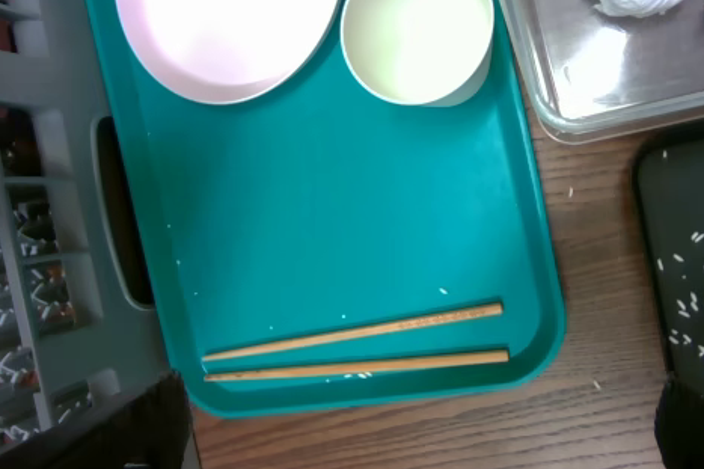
I'm the arm. In my wrist camera, how far is the pink plate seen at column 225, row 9 above or below where I'm pointing? Use a full sentence. In the end effector frame, the vertical misalignment between the approach axis and the pink plate is 6.2 centimetres up.
I'm the arm. In my wrist camera, how far is the white cup above or below where I'm pointing? Use a full sentence. In the end effector frame, the vertical misalignment between the approach axis and the white cup is 6.4 centimetres up.
how much distance between gripper fingers and the thin wooden chopstick seen at column 490, row 309
Use a full sentence. Distance from the claw tips to the thin wooden chopstick seen at column 490, row 309 is estimated at 23.2 centimetres.
Does the end effector need a leftward or rightward shift to align with the pink plate? Use a full sentence. Relative to the gripper, the pink plate is on the left.
How far to the left or right of where the gripper is pointing is the white cup? Use a full sentence. Compared with the fingertips, the white cup sits off to the side by 0.2 centimetres to the left.
How far must the jaws travel forward to reach the level of the pink plate? Use a full sentence. The remaining forward travel before the fingers are even with the pink plate is 31.3 centimetres.
What's the depth of the white cup in this frame? Use a full sentence. The distance between the lens and the white cup is 24.0 centimetres.
